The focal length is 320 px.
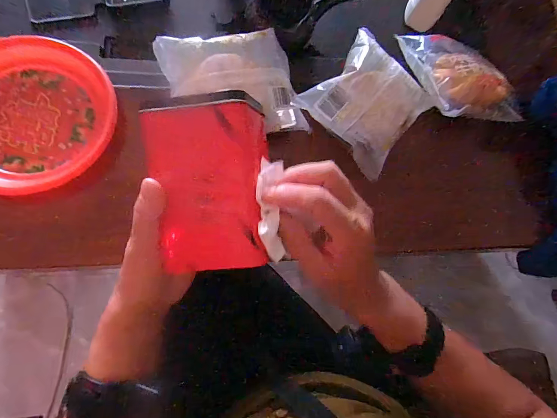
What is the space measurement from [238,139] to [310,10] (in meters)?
0.264

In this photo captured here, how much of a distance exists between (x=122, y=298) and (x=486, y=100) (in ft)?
1.480

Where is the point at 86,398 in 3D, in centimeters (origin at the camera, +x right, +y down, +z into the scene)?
(-15.4, 15.3, 25.9)

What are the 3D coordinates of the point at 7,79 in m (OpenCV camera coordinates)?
(-0.289, -0.138, 0.343)

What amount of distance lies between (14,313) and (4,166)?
85.5cm

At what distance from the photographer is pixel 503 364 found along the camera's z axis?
0.370 meters

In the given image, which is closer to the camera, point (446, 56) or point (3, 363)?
point (446, 56)

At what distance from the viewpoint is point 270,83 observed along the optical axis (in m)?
0.341

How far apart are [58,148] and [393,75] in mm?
369

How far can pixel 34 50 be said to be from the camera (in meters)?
0.348

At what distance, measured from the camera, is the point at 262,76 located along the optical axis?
339 mm

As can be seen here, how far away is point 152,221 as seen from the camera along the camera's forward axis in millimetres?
253

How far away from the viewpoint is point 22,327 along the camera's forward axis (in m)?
0.935

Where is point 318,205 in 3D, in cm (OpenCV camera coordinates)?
(2.8, -0.2, 22.7)

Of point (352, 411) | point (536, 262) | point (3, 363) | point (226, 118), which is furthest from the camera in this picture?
point (3, 363)

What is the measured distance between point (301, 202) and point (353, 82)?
0.182 metres

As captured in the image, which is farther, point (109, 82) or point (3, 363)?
point (3, 363)

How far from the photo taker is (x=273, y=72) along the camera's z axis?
0.345 m

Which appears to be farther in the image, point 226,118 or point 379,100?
point 379,100

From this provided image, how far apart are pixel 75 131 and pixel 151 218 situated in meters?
0.176

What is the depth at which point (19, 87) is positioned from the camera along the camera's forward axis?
34.6 centimetres

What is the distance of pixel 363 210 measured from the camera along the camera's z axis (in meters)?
0.250

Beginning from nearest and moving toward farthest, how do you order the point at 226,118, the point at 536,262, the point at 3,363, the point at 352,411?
the point at 226,118 < the point at 352,411 < the point at 536,262 < the point at 3,363
